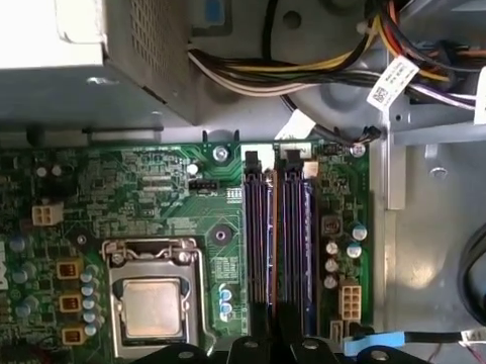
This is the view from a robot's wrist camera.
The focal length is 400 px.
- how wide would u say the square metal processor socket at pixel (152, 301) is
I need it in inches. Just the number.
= 1.2
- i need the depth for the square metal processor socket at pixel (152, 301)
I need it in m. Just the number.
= 0.213
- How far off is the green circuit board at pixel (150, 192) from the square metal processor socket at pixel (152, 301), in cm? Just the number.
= 5.8
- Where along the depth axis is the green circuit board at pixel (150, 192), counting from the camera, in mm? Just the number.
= 212
